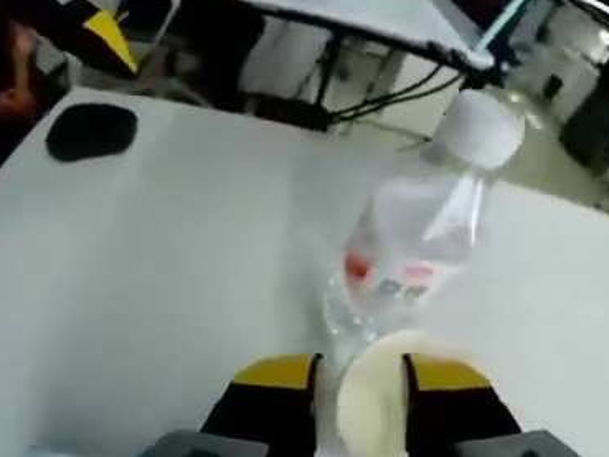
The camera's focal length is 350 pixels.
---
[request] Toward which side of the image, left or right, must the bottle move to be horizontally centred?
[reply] left
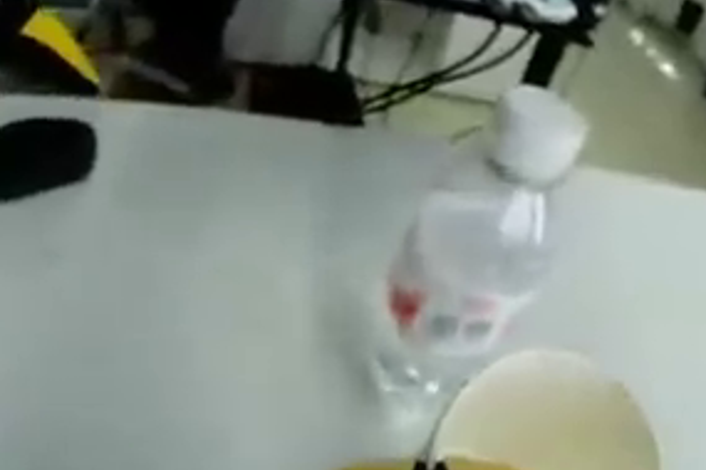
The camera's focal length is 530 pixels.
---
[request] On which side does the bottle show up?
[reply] right
